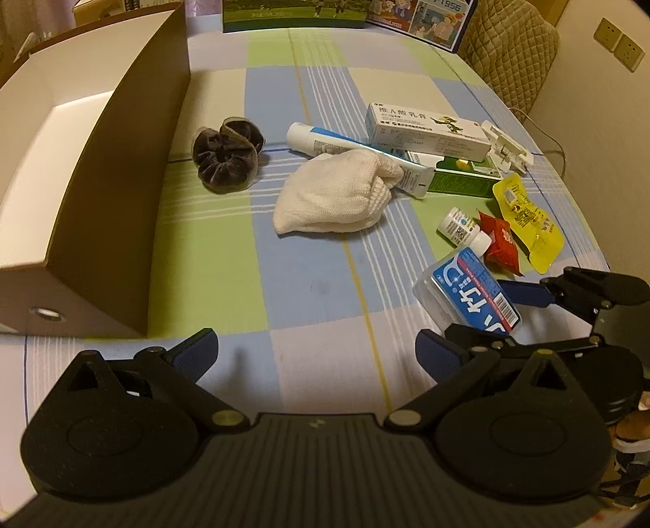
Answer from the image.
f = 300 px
camera to the desk located at (308, 280) distance pls
1: 21.4 cm
2: 13.0 cm
-> 1
Between the brown box located at (118, 211) and the point at (348, 397), which is nearer the lens?
1: the point at (348, 397)
2: the brown box located at (118, 211)
-> 2
Please report the distance between the lens and the point at (321, 283).
1: 33.7 cm
2: 21.4 cm
-> 2
Is the point at (72, 344) more than 12 cm from where the picture was taken?
1: Yes
2: No
-> 1
Please give distance of the desk located at (308, 280) from the point at (540, 192).
1: 19.5 cm
2: 32.3 cm
-> 2
